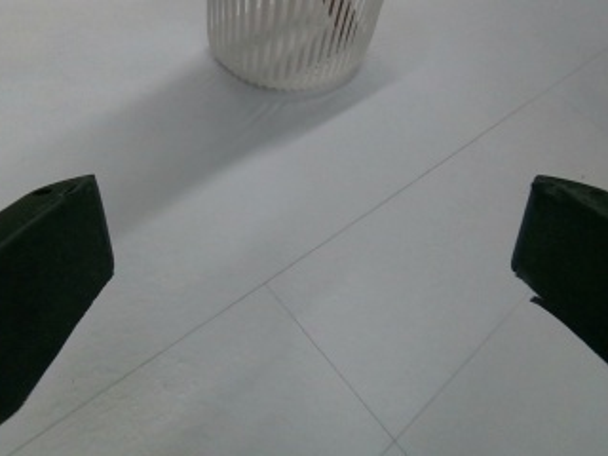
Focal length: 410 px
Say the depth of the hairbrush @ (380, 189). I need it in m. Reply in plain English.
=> No hairbrush in view, so I can't say.
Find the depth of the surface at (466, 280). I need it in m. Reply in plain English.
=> It's roughly 0.236 meters from the lens.
